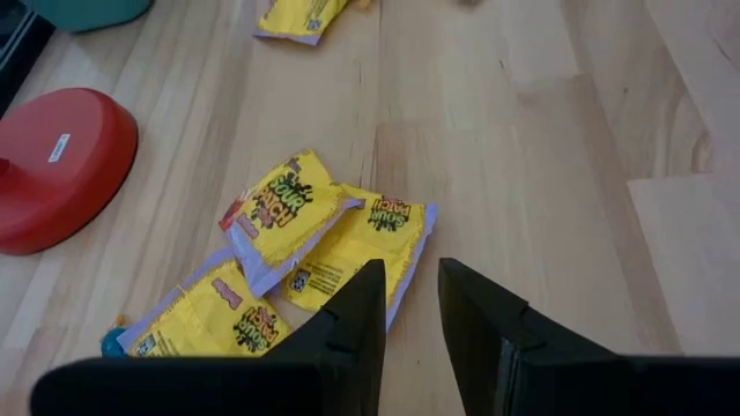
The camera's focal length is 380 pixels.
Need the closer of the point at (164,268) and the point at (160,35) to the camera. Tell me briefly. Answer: Closer: the point at (164,268)
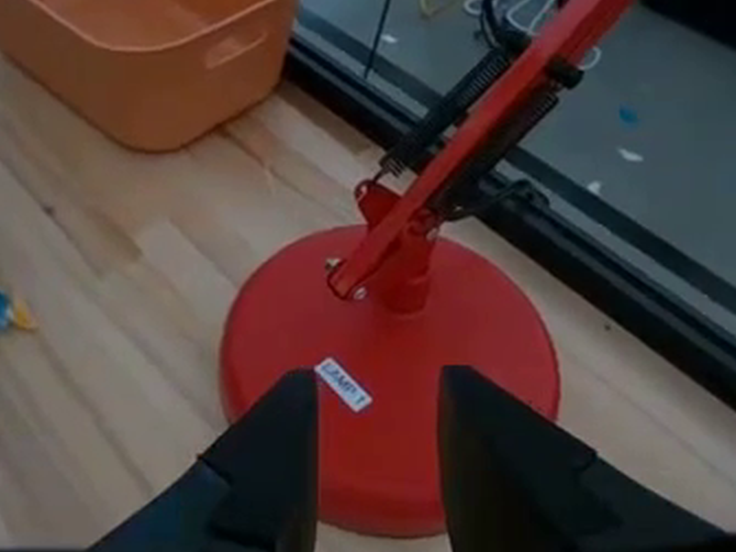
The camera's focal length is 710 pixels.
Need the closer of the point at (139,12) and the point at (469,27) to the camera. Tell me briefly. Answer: Closer: the point at (139,12)
